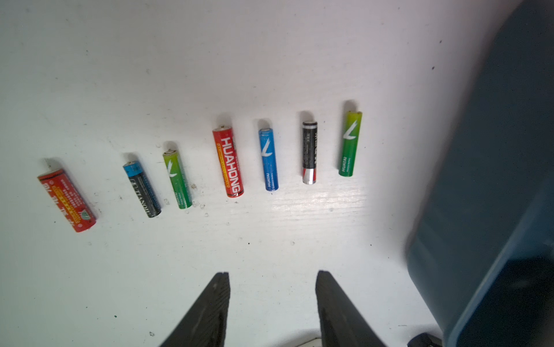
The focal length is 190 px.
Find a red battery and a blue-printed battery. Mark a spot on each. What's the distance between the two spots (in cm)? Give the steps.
Red battery: at (56, 183), depth ≈ 14.2 cm
Blue-printed battery: at (266, 133), depth ≈ 13.1 cm
Gap in the image plane ≈ 15.8 cm
Depth gap = 14.2 − 13.1 = 1.1 cm
Straight-line distance = √(gap in the image plane² + depth gap²) = √(15.8² + 1.1²) = 15.8 cm
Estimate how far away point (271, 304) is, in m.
0.207
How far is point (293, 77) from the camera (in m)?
0.126
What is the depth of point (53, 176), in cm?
14.1
